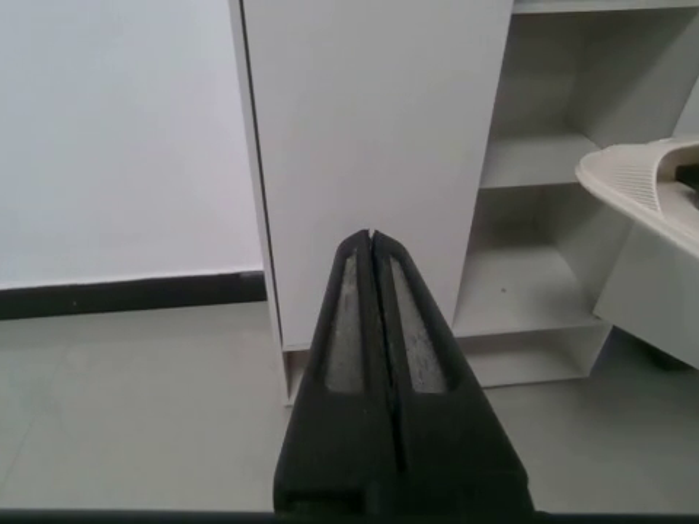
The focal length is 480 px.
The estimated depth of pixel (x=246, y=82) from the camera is 38 cm.
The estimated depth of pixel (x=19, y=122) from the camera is 60 cm.
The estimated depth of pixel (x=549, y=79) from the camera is 65 cm.
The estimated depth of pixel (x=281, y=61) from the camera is 38 cm.
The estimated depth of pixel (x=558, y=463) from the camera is 62 cm.
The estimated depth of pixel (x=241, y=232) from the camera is 73 cm.
